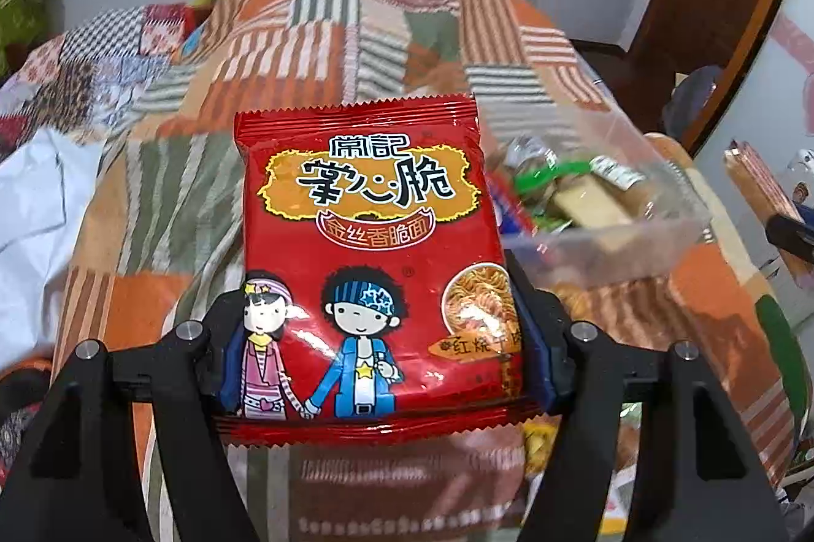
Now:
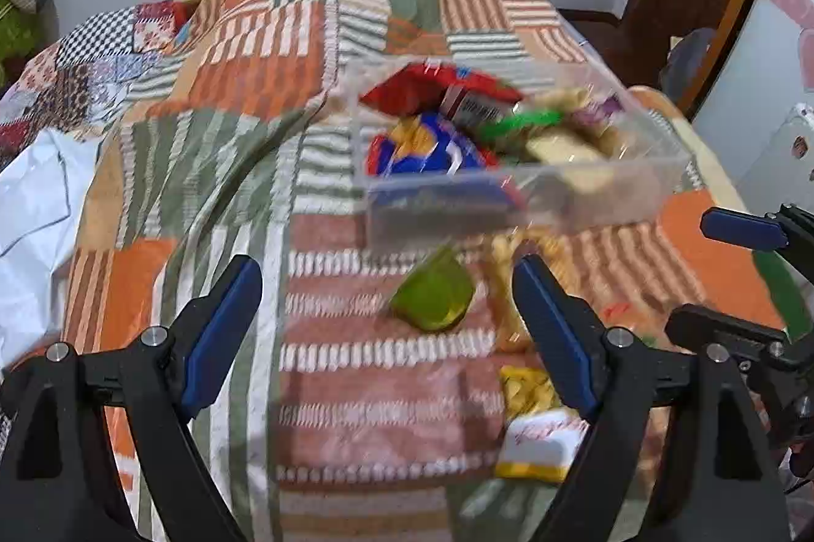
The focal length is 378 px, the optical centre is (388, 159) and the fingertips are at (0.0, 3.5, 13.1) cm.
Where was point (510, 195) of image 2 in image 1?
[542, 258]
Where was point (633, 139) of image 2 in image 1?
[657, 197]
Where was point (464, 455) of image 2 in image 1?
[485, 508]
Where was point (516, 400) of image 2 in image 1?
[538, 455]
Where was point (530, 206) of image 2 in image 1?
[556, 264]
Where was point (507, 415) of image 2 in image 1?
[527, 469]
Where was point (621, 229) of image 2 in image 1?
[637, 283]
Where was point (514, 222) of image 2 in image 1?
[542, 280]
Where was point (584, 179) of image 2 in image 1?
[610, 240]
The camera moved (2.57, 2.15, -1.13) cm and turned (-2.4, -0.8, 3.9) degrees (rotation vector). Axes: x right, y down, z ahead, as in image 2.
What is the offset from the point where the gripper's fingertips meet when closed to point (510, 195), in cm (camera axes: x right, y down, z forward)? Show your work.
Match in image 1: (542, 258)
Lens distortion: too large to triangulate
Depth: about 22.1 cm
Right of the camera: about 7.4 cm
Down from the camera: about 2.2 cm
Offset = (right, down, depth) - fingertips = (7.4, 2.2, 22.1) - (0.0, 3.5, 13.1) = (7.4, -1.3, 9.0) cm
Is that point where the fingertips would close? no
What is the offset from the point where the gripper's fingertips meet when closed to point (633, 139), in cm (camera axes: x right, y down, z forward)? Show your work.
Match in image 1: (657, 197)
Lens distortion: too large to triangulate
Depth: about 26.3 cm
Right of the camera: about 20.1 cm
Down from the camera: about -1.6 cm
Offset = (right, down, depth) - fingertips = (20.1, -1.6, 26.3) - (0.0, 3.5, 13.1) = (20.1, -5.1, 13.2) cm
Is that point where the fingertips would close? no
